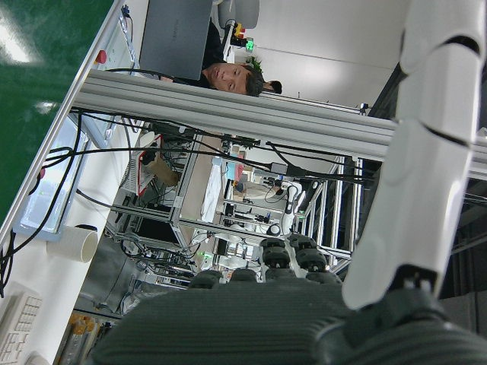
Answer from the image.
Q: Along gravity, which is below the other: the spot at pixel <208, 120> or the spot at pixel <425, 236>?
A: The spot at pixel <208, 120>.
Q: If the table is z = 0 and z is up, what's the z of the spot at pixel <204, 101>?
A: Roughly 112 mm.
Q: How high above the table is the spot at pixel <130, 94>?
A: Roughly 0 mm.
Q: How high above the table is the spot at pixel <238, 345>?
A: Roughly 217 mm.
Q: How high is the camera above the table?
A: Roughly 212 mm.
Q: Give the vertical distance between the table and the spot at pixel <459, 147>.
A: Roughly 265 mm.
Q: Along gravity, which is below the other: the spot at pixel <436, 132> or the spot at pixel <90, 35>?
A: The spot at pixel <90, 35>.
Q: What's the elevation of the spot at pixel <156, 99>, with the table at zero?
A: Roughly 40 mm.
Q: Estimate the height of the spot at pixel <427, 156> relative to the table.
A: Roughly 257 mm.
